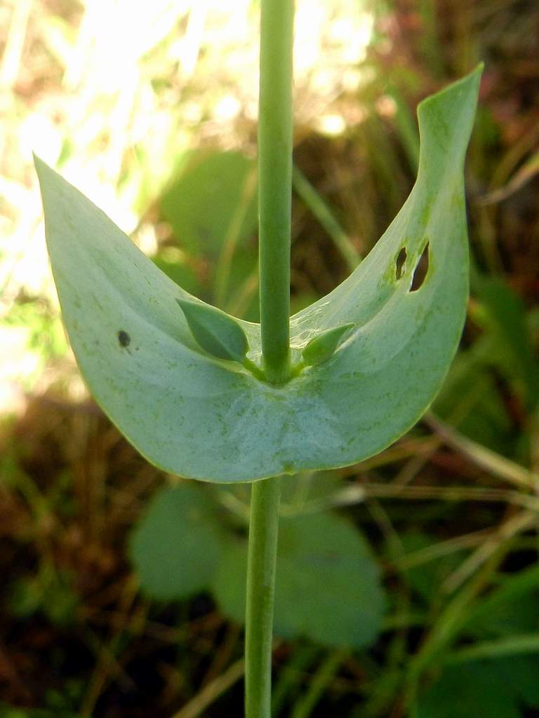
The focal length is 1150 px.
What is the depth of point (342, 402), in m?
0.108
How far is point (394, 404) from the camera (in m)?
0.104
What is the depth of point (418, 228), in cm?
10.6
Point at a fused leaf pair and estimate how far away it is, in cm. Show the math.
Position in the image: (337, 358)
Edge pixels: (86, 380), (467, 282)
Span in the image = sqrt((467 - 86)**2 + (380 - 282)**2) = 393 px
Real span ~ 3.6 cm
Distance from the camera = focal length * real span / span in the image = 1150 * 3.6 / 393 = 10.5 cm
